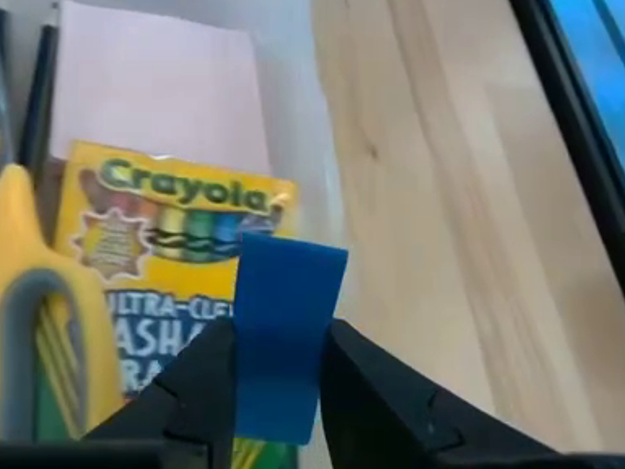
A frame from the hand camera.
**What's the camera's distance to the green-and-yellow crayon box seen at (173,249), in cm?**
about 14 centimetres

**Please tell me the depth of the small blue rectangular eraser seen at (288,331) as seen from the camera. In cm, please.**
about 10 centimetres

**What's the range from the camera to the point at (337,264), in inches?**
about 4 inches

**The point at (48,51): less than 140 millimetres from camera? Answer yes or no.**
no

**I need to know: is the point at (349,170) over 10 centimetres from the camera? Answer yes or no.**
yes

